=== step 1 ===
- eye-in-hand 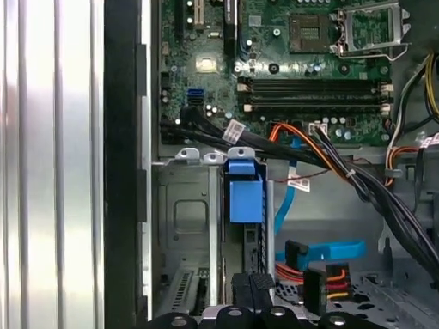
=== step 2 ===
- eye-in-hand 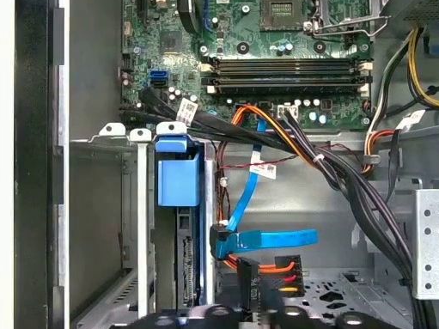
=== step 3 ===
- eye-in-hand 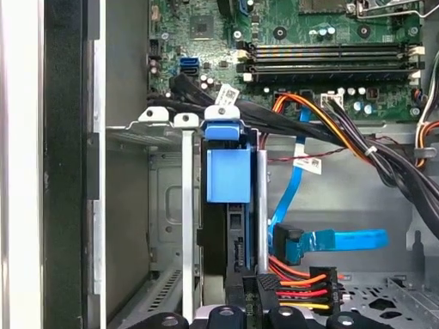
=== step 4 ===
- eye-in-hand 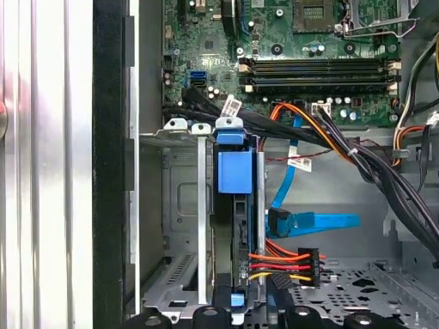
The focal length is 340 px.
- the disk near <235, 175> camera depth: 214 millimeters
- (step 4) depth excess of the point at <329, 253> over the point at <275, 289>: 218 millimeters
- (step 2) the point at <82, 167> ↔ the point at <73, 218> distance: 39 millimeters
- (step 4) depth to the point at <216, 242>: 220 millimeters
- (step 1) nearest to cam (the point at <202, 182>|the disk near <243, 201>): the disk near <243, 201>
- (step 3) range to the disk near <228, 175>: 167 millimeters
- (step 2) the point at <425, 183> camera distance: 232 millimeters
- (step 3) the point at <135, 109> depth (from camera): 266 millimeters
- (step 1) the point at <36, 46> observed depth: 376 millimeters
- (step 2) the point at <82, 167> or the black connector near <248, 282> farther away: the point at <82, 167>
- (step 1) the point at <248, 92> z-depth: 344 millimeters
